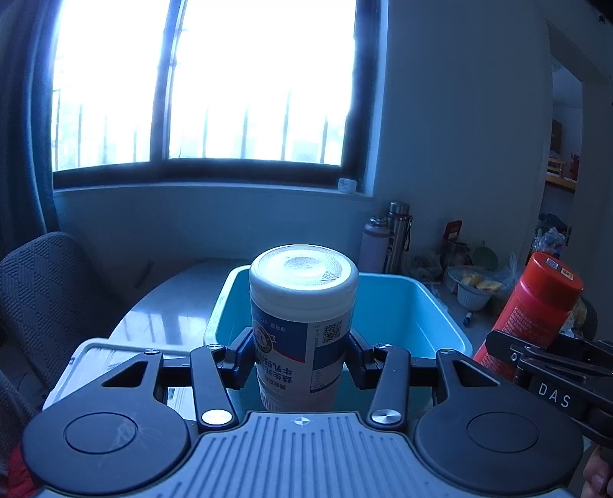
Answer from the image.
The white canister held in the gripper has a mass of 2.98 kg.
Q: Camera-to-point <404, 106> range?
A: 0.748 meters
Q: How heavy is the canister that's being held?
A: The canister has a mass of 2.98 kg.
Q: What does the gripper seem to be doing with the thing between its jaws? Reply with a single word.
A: Grasping
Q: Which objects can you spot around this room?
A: White canister, red-capped container, bin, table, flasks, chair, window, curtain
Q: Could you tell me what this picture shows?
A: A black gripper holds a white labelled canister in front of a light blue bin on a table, with a bright window behind.
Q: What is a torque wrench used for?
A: Tightening bolts to a set torque
Q: If you stretched a string from the turquoise plastic bin near <402, 307> straight to point <436, 35>, how long would it be?
A: 0.898 meters
Q: i need the depth for the turquoise plastic bin near <402, 307>
A: 0.466 meters
